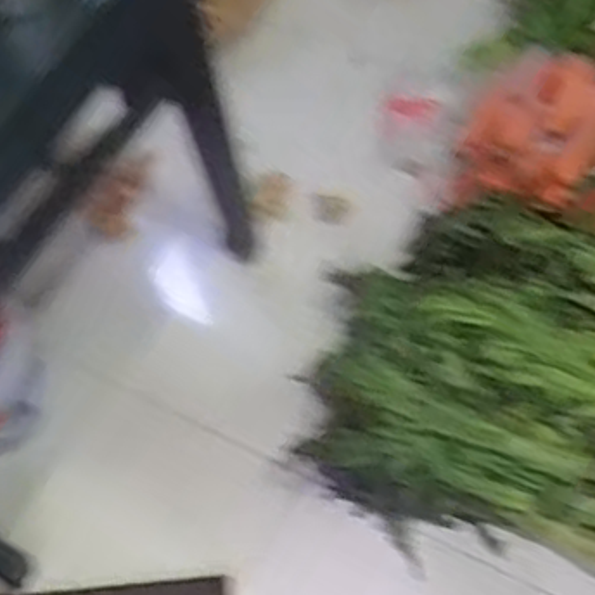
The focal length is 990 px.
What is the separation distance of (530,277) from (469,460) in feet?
1.006

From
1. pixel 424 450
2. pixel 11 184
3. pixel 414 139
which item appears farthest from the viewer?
pixel 414 139

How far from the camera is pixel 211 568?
1.480 m

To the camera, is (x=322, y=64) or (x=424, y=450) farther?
(x=322, y=64)

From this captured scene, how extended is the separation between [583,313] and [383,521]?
0.441m

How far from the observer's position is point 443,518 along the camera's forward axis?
4.812ft

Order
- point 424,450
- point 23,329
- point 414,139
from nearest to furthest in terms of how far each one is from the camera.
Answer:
point 424,450 < point 23,329 < point 414,139

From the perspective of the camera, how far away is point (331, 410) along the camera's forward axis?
149.1cm

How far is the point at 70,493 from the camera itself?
4.977 feet

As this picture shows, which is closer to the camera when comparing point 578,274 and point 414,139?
point 578,274

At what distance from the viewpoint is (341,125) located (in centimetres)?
197.9

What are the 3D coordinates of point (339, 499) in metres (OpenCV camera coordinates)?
(0.065, 0.307, 1.493)

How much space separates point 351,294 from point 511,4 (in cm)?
81.6

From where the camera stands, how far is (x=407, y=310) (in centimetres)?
154.3

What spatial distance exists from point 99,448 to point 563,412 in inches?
28.09

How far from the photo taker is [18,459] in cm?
152.8

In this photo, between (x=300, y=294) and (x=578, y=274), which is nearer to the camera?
(x=578, y=274)

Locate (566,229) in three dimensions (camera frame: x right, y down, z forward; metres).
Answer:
(0.421, -0.106, 1.544)

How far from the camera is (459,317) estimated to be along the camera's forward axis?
1504 mm

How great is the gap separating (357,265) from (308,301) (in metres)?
0.122

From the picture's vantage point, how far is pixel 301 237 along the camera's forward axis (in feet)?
5.662

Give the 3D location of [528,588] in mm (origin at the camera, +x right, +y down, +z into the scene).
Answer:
(339, 427, 1422)

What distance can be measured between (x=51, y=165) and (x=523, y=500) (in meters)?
0.799
